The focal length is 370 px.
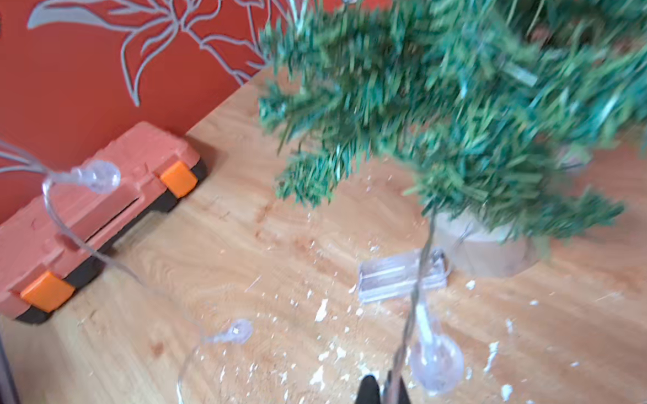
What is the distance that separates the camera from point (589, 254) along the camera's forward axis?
0.271 meters

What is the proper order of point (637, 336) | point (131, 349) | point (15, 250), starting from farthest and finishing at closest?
1. point (15, 250)
2. point (131, 349)
3. point (637, 336)

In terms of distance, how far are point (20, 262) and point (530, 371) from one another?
574mm

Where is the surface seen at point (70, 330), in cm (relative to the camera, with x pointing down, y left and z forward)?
(13.6, 28.2, 48.5)

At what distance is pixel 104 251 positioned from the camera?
538 mm

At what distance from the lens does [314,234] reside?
42.0 centimetres

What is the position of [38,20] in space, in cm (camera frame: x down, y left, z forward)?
(-24.9, 40.6, 60.2)

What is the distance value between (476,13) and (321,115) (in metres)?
0.090

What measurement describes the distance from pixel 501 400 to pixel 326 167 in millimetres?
189

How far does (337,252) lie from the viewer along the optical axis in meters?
0.388

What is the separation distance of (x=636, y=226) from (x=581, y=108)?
0.690ft

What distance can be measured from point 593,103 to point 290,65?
0.144 metres

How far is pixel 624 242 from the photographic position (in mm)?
265

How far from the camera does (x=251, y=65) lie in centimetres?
83.3

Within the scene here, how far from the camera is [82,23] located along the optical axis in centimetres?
63.4

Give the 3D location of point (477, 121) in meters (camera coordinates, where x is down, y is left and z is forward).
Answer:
(-0.036, -0.073, 0.164)

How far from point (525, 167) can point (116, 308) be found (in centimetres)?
47.0

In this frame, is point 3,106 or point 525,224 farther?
point 3,106

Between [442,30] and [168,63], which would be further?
[168,63]

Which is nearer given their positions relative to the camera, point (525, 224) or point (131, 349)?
point (525, 224)

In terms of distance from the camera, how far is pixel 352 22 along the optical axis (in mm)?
185

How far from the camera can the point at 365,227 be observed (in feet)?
1.290

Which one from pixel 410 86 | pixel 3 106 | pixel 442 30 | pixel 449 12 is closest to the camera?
pixel 449 12
